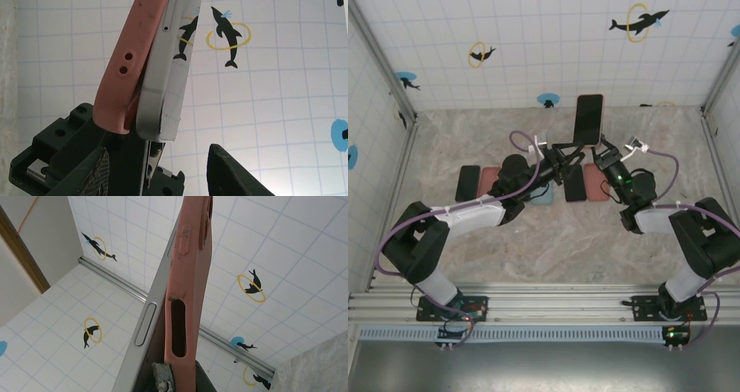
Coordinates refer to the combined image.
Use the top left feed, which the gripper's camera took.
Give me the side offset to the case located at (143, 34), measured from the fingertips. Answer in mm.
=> left by 5
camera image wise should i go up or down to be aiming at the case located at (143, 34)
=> up
